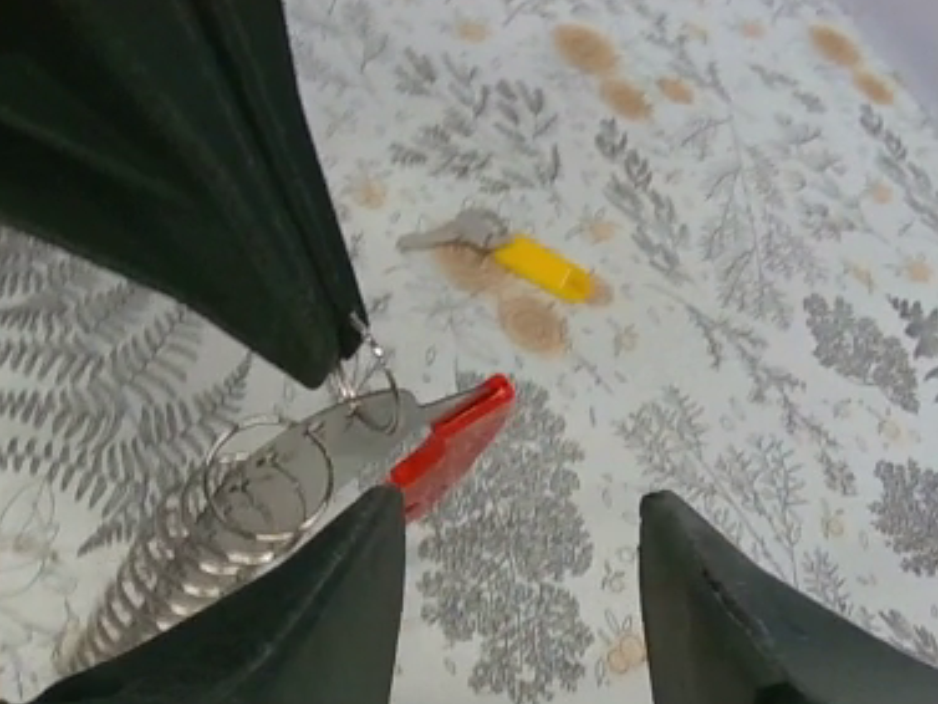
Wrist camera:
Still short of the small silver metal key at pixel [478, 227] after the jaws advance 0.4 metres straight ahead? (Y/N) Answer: N
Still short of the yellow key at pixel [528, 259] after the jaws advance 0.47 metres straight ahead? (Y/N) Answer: N
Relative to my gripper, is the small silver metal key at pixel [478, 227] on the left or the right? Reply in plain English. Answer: Left!
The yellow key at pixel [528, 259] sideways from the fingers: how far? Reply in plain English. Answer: From here, 0.002 metres right.
